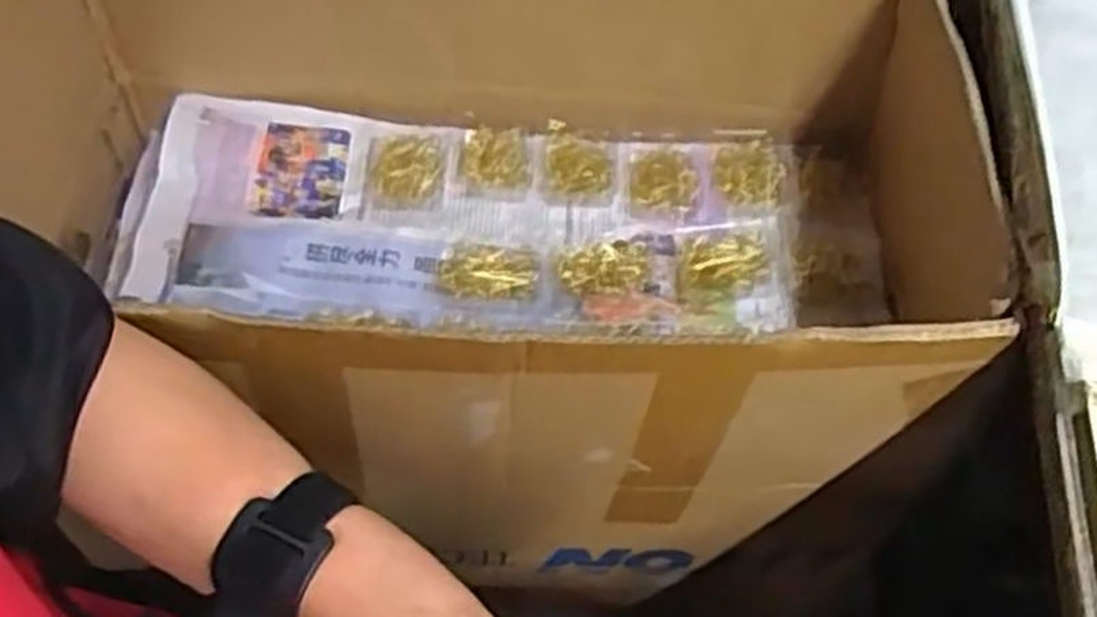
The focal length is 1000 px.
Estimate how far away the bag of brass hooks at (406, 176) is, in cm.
75.7
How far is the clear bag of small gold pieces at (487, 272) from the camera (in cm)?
71.4
